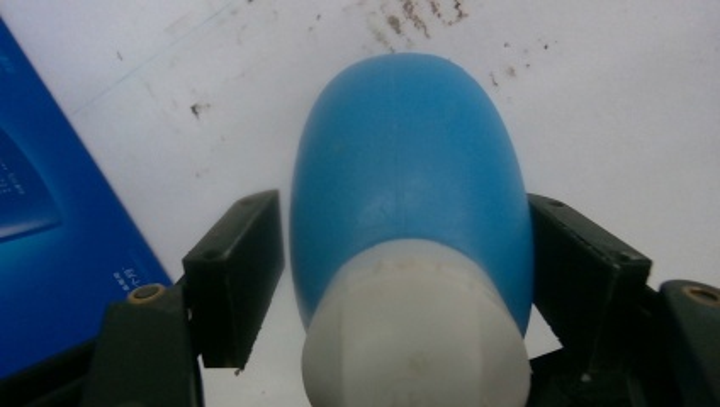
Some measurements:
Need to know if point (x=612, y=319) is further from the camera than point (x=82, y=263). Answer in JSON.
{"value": false}
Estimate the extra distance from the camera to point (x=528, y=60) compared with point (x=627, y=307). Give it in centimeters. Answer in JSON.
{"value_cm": 14.0}
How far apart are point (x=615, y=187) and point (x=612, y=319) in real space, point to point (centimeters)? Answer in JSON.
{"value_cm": 18.9}
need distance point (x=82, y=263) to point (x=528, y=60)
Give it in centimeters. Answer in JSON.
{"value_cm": 28.3}
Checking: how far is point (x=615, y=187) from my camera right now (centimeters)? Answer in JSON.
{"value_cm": 22.3}
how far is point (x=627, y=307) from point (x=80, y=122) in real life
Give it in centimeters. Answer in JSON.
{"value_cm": 30.7}
